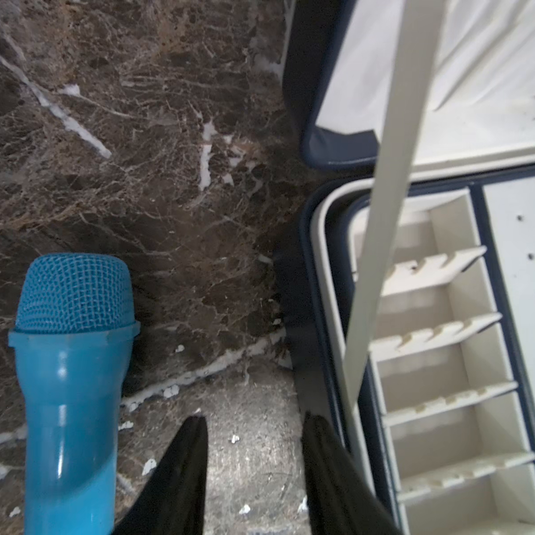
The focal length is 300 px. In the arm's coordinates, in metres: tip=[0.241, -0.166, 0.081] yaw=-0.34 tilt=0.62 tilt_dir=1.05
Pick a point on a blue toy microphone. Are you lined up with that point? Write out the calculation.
Blue toy microphone: at (76, 329)
Where the gripper would land if lowered straight down: (238, 376)
Gap right in the picture ~ -0.066 m
Gap up in the picture ~ 0.028 m
Picture right, in the arm's axes = (cos(yaw), sin(yaw)) = (cos(-0.34), sin(-0.34)) = (0.943, -0.333)
Picture up, in the arm's axes = (-sin(yaw), cos(yaw)) = (0.333, 0.943)
Move = gap right * picture right + gap up * picture up = -0.066 * (0.943, -0.333) + 0.028 * (0.333, 0.943) = (-0.053, 0.048) m
New position = tip + move = (0.241, -0.166) + (-0.053, 0.048) = (0.188, -0.118) m
Distance to move = sqrt((-0.053)**2 + 0.048**2) = 0.072 m
Lined up (within 0.02 m)? 0.072 >= 0.02, so no
